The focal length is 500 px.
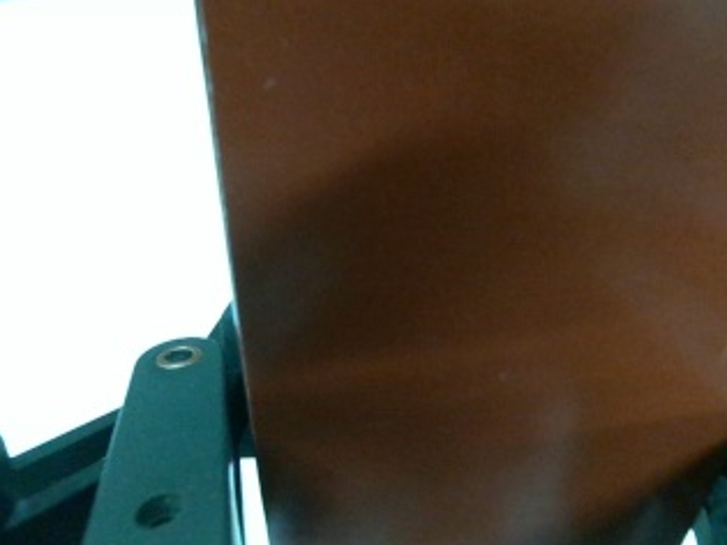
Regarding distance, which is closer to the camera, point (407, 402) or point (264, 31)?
point (264, 31)

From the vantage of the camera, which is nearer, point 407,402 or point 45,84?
point 407,402

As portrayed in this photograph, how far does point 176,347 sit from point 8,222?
18.8cm

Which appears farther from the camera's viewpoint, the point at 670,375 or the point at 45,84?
the point at 45,84

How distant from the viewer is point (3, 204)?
0.754ft

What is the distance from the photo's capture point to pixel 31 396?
0.595 feet

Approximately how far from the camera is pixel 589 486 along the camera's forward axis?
6.7 centimetres

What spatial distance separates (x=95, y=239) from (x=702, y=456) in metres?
0.23

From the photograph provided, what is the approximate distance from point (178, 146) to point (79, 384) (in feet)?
0.41

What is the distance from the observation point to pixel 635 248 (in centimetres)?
4.8

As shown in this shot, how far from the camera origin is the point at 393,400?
0.06 m

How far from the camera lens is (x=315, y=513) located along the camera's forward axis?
7.1cm

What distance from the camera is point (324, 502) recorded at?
0.07 m

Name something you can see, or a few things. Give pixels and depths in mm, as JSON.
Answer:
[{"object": "brown box", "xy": [518, 259], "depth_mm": 49}]

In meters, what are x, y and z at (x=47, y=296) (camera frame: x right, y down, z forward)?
(-0.122, 0.009, 0.203)

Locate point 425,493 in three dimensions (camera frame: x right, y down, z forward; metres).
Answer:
(0.009, 0.030, 0.069)

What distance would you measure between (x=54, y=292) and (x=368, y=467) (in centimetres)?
18.4

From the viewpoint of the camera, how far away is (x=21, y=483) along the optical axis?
0.07 metres
